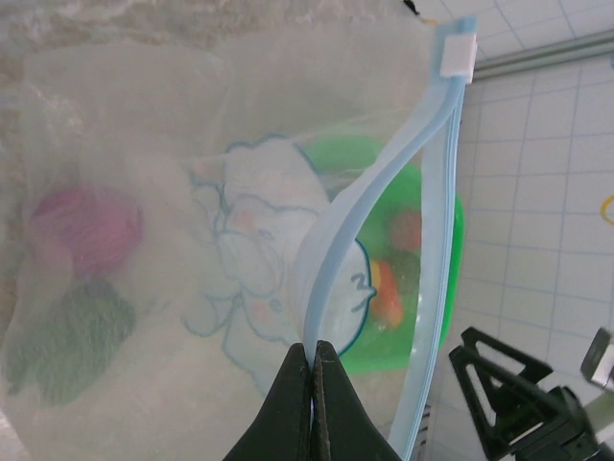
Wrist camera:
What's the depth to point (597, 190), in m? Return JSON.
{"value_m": 0.651}

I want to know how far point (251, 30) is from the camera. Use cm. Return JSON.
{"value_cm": 41.6}

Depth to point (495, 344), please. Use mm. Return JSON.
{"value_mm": 353}

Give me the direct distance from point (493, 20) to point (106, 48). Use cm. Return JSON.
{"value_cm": 64.8}

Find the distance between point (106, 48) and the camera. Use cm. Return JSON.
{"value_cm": 31.7}

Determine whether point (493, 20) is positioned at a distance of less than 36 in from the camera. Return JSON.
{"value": true}

